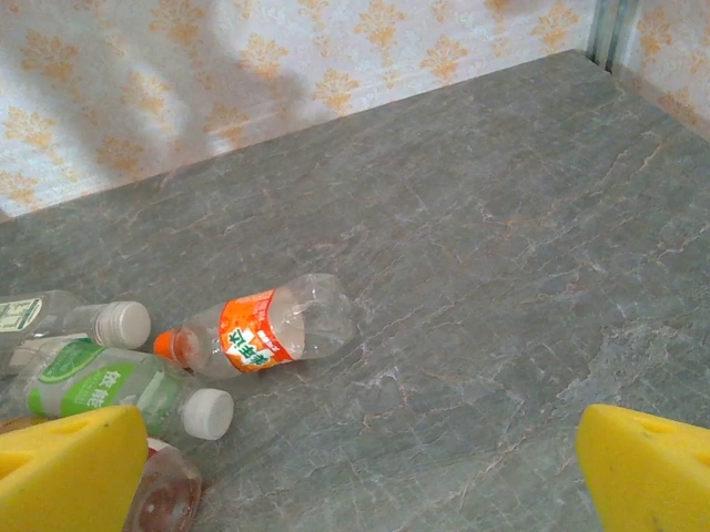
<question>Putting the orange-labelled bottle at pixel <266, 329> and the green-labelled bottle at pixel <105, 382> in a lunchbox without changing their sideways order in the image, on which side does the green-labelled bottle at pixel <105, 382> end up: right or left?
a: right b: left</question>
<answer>b</answer>
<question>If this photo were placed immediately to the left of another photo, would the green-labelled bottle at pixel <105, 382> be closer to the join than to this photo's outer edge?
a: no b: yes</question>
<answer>a</answer>
